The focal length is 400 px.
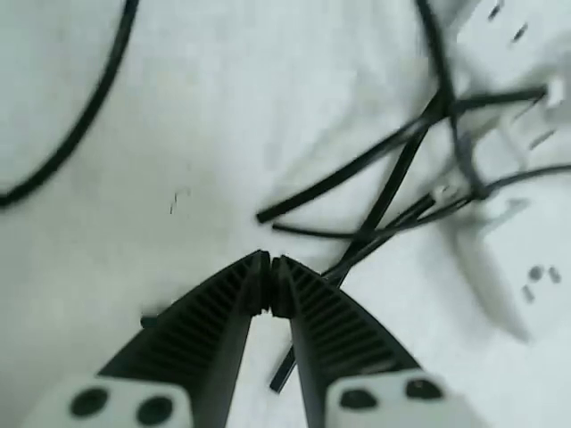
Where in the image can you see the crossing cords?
(393, 174)

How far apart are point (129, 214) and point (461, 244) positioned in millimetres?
141

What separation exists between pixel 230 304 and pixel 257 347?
7.7cm

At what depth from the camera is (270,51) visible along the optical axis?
179 millimetres

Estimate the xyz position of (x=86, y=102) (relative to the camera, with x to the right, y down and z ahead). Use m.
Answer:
(-0.083, -0.045, 0.174)

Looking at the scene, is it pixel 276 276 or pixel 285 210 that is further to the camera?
pixel 285 210

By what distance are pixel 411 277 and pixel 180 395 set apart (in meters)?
0.133

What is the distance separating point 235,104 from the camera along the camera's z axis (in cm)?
17.7

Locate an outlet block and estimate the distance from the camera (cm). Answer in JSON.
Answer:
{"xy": [522, 293], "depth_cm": 15.9}

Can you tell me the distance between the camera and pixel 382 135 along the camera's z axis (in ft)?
0.592

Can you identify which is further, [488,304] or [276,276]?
[488,304]

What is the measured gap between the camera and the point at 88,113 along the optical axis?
17.0 cm

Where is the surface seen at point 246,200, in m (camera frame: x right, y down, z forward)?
(-0.015, -0.003, 0.175)

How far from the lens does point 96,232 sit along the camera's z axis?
17.2 centimetres

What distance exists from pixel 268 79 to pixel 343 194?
0.060 m

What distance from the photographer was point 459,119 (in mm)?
173

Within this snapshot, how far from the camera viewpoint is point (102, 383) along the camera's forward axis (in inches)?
2.83

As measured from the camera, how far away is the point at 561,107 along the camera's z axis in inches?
7.19
